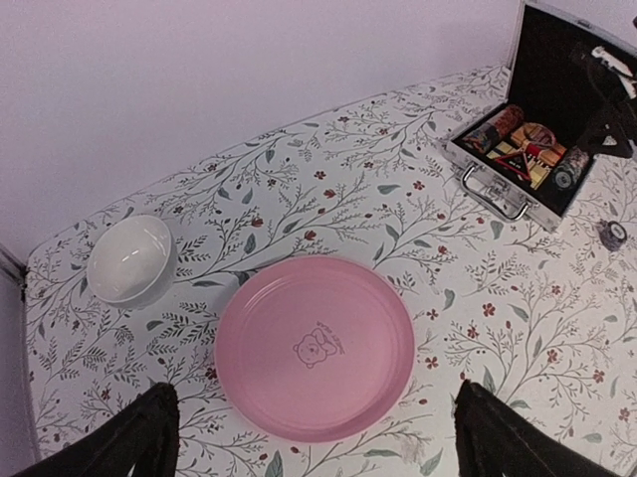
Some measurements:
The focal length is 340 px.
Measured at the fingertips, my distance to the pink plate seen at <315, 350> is 245 mm.
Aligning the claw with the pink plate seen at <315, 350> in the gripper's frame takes 2 mm to the left and 161 mm down.
